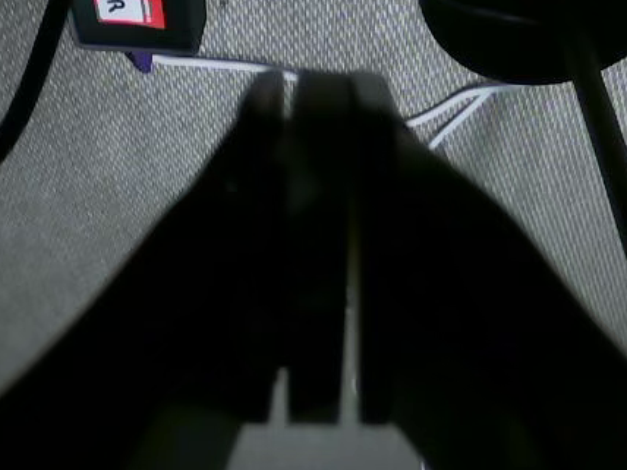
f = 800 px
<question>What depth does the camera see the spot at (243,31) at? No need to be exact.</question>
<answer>68 centimeters.</answer>
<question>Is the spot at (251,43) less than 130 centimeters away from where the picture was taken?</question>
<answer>yes</answer>
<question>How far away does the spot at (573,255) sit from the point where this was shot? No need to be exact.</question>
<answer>I'd estimate 88 centimeters.</answer>
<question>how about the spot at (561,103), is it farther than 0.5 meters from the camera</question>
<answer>yes</answer>
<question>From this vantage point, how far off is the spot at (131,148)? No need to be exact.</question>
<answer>The spot at (131,148) sits about 78 centimeters away.</answer>
